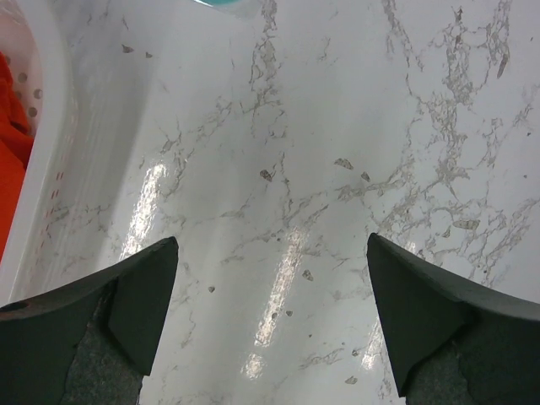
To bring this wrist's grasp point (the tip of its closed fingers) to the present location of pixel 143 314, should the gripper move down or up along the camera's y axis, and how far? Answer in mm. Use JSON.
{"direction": "down", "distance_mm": 18}

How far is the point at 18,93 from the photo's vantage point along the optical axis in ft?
0.661

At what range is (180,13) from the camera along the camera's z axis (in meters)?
0.220

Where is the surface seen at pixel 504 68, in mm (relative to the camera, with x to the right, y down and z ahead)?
(194, -114, 275)

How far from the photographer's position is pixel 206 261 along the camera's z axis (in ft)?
0.796

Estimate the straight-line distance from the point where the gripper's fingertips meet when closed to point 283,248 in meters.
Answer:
0.106

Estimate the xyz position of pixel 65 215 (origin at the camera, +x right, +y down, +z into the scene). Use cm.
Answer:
(-14.0, 0.8, 22.0)

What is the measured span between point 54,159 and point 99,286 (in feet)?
0.504

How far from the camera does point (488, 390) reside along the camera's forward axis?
68 millimetres

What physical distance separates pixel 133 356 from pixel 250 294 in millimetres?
154

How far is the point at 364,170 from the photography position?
0.260m

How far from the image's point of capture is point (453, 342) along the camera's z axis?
0.078 metres

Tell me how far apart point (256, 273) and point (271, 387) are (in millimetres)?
97

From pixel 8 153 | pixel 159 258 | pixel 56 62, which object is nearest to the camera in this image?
pixel 159 258

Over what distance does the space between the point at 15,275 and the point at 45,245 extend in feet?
0.078

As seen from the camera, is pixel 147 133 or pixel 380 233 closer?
pixel 147 133

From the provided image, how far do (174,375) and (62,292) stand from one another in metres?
0.195

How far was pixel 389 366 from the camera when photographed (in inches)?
11.33

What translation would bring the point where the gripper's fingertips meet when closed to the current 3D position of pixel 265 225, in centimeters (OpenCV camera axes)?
(-0.5, -0.2, 9.9)

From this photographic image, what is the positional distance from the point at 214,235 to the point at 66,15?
0.560ft

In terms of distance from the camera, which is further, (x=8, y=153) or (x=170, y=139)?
(x=170, y=139)

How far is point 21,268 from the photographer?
0.209m

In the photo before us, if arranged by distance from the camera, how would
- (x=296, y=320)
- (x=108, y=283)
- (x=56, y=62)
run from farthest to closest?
(x=296, y=320) → (x=56, y=62) → (x=108, y=283)

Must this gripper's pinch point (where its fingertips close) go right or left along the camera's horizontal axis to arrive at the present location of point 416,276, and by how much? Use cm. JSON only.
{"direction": "right", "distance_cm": 4.3}

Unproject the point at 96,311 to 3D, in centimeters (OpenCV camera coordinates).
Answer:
(-4.4, 2.7, 8.1)

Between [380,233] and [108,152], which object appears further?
[380,233]

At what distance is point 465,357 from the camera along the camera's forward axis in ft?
0.239
